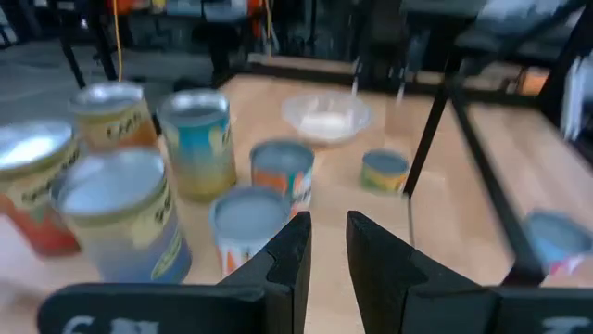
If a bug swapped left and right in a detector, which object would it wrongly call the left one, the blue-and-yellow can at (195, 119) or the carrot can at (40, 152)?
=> the blue-and-yellow can
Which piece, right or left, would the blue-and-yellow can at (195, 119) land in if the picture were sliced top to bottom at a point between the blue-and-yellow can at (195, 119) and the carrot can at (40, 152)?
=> right
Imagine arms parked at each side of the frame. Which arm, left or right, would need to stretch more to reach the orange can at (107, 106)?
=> right
